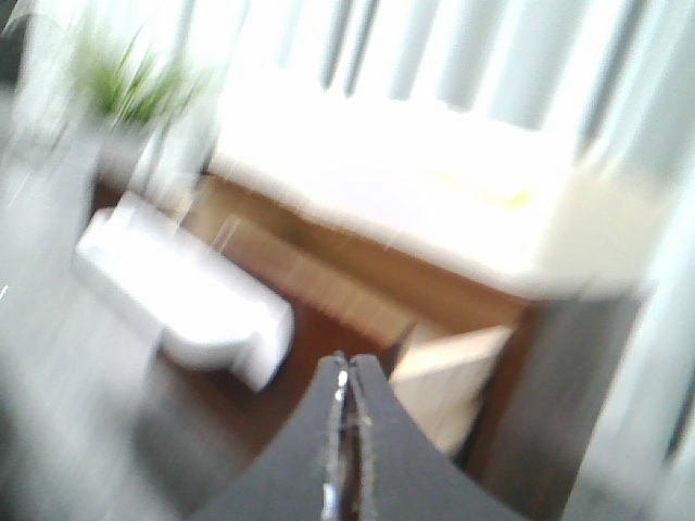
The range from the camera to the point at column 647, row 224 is 41.9 centimeters.
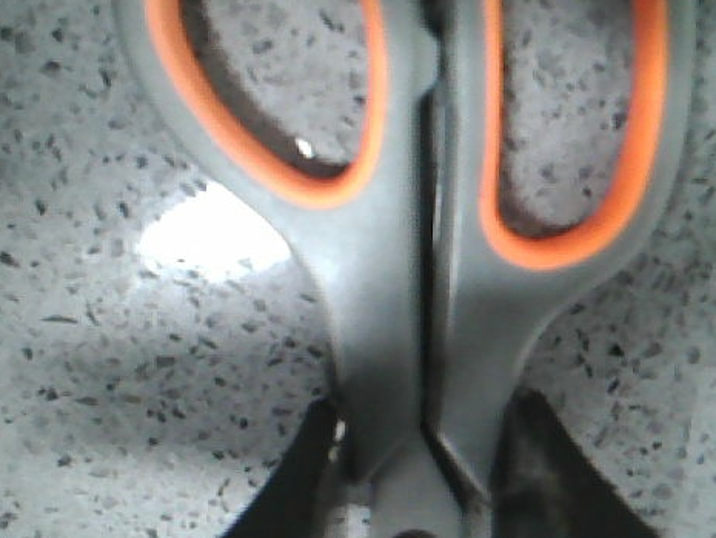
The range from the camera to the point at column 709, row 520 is 12.8 centimeters.
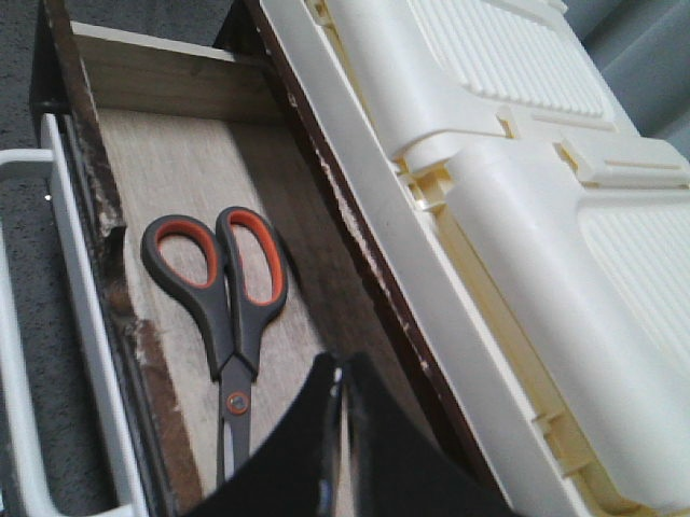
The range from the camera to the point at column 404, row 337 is 22.8 centimeters.
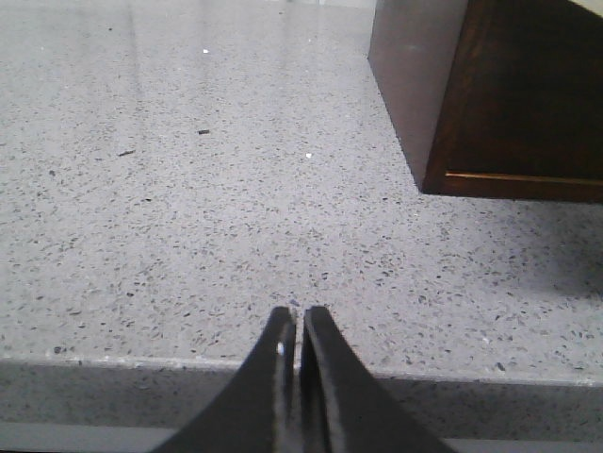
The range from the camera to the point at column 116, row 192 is 25.0 centimeters.
